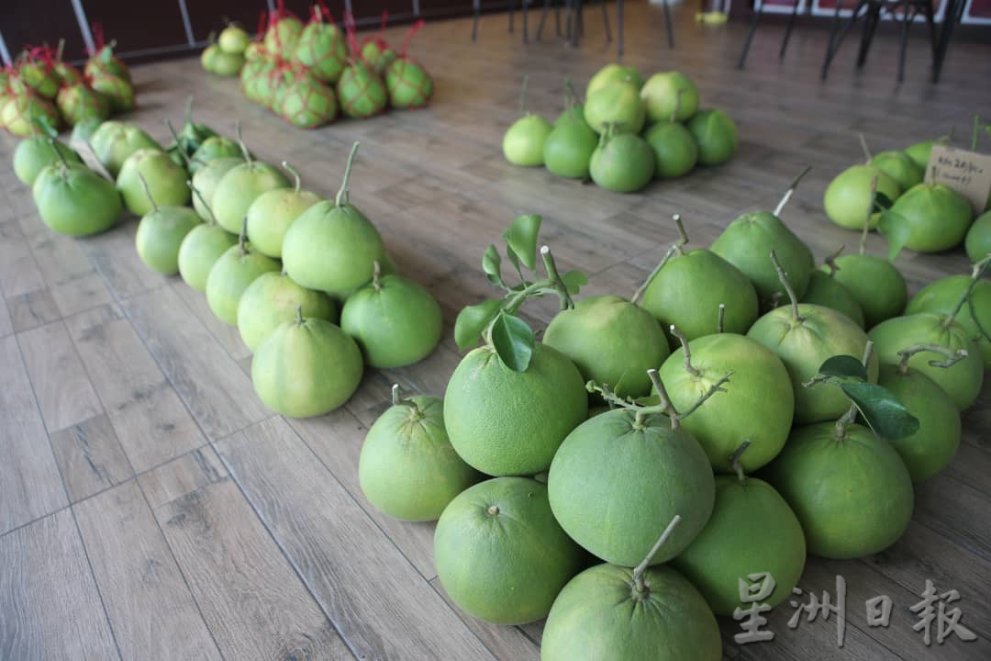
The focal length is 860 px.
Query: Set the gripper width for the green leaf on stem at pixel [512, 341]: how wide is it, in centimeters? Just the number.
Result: 4.0
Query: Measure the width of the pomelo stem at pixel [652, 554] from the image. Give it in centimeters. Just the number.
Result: 0.6
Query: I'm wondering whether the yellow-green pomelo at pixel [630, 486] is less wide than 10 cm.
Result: No.
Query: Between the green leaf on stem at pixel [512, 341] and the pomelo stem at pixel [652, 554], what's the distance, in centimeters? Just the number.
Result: 25.5
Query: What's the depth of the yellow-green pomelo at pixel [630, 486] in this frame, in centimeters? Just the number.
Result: 77.3
